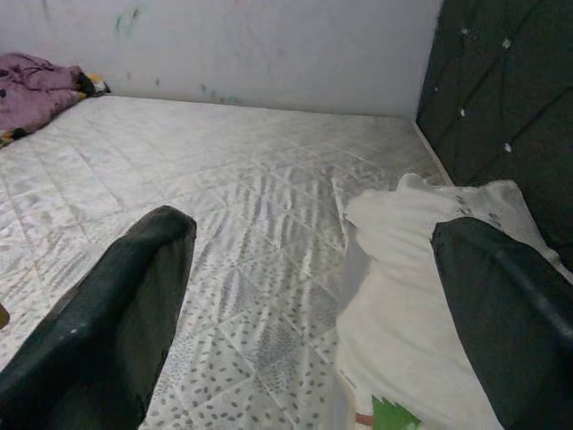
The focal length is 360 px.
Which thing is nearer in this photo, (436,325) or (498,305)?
(498,305)

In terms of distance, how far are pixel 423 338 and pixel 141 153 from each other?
932mm

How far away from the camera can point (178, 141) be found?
3.742ft

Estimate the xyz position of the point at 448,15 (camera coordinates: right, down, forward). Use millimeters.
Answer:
(502, -611, 1129)

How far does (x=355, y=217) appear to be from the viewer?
0.66m

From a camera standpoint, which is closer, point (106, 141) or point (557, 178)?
point (557, 178)

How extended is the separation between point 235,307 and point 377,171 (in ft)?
2.00

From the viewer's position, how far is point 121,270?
6.6 centimetres

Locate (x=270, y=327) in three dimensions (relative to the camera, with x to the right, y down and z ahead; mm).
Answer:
(-25, 180, 571)

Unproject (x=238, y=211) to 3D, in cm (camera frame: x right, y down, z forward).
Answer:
(-10.9, 0.0, 83.2)

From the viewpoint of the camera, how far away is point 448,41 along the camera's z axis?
3.638ft

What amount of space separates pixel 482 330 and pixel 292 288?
0.57 m

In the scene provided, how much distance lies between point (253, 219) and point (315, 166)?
12.46 inches

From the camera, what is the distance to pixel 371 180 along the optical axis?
38.65 inches

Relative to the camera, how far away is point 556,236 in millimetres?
580

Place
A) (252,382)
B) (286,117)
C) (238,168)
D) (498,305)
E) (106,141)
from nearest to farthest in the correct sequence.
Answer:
(498,305) < (252,382) < (238,168) < (106,141) < (286,117)

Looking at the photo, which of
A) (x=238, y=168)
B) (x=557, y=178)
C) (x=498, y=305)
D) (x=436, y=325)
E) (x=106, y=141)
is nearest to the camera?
(x=498, y=305)

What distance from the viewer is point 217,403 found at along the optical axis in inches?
18.33

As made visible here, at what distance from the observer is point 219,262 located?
0.69m

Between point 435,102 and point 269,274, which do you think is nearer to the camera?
point 269,274

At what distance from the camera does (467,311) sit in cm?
8.4

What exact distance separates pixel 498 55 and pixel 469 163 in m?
0.24

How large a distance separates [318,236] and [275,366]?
31.7 cm
